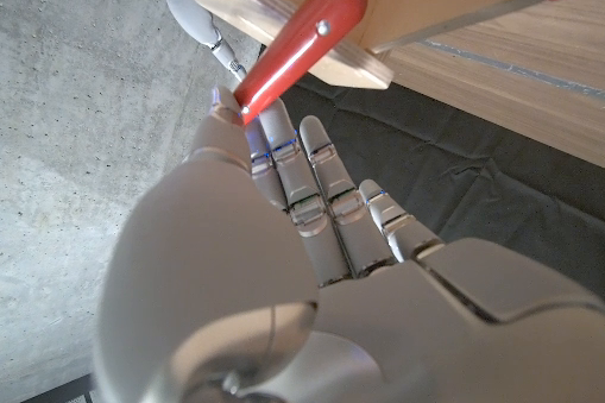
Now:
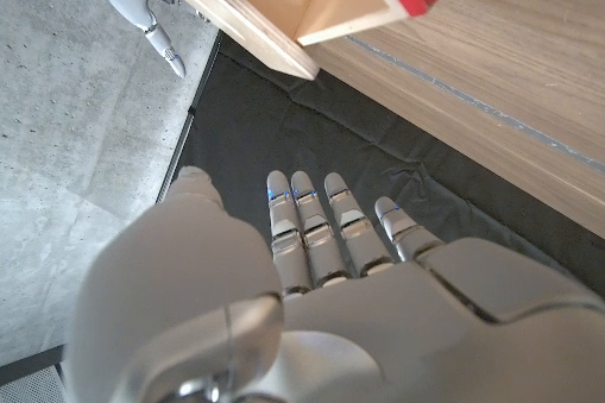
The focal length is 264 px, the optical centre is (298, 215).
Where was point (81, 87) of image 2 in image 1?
[144, 122]
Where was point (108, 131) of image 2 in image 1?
[168, 158]
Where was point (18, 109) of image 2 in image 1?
[97, 149]
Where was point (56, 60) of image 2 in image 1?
[124, 101]
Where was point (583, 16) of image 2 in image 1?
out of view
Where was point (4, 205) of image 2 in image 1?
[89, 232]
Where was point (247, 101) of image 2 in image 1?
[291, 114]
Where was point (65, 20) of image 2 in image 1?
[130, 65]
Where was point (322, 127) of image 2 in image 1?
[371, 131]
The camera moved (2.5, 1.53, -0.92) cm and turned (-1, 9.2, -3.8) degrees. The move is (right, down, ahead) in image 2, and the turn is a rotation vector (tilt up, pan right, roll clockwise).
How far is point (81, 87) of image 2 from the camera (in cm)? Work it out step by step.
Match in image 1: (144, 122)
Lens distortion: small, but non-square pixels can throw off triangulation
Estimated depth ~ 78.2 cm
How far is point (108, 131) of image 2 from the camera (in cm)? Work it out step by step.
Match in image 1: (168, 158)
Lens distortion: small, but non-square pixels can throw off triangulation
Estimated depth ~ 90.3 cm
